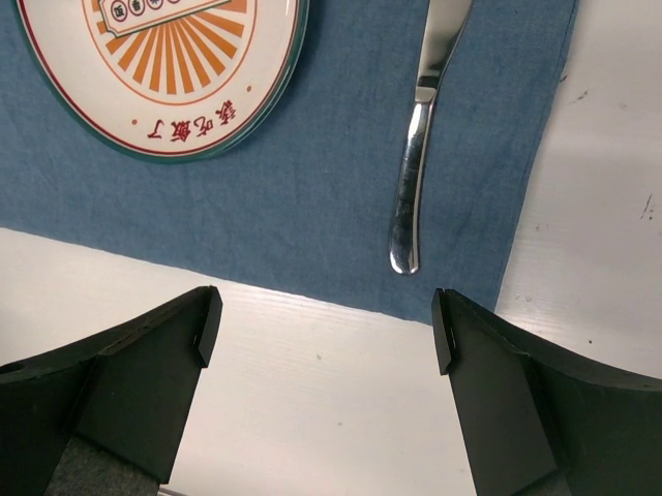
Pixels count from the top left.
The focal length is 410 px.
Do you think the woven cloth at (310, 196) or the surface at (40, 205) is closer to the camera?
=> Pretty sure it's the woven cloth at (310, 196).
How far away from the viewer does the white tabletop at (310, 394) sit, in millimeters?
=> Somewhere near 325 millimeters.
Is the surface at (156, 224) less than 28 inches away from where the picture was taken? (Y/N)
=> Y
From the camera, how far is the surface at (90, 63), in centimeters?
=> Around 27.2 centimeters.
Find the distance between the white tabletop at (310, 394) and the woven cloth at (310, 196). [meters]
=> It's about 0.162 meters.
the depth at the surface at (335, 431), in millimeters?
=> I'd say 331 millimeters.
